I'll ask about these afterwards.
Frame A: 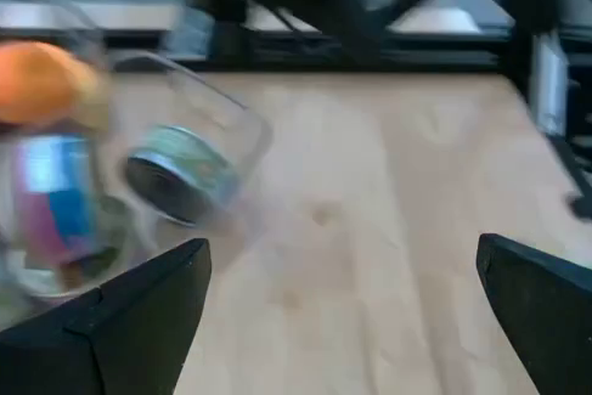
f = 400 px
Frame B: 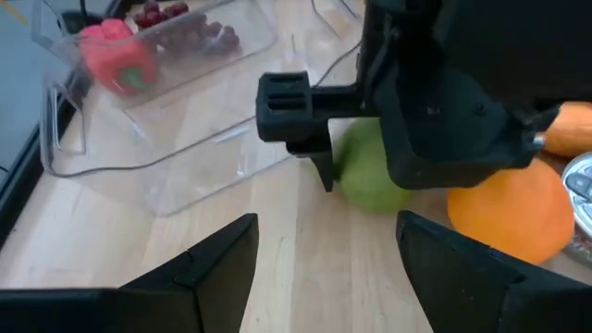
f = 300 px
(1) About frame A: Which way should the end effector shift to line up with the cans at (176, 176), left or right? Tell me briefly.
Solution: Easy: left.
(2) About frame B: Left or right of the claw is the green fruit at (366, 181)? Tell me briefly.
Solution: My answer: right.
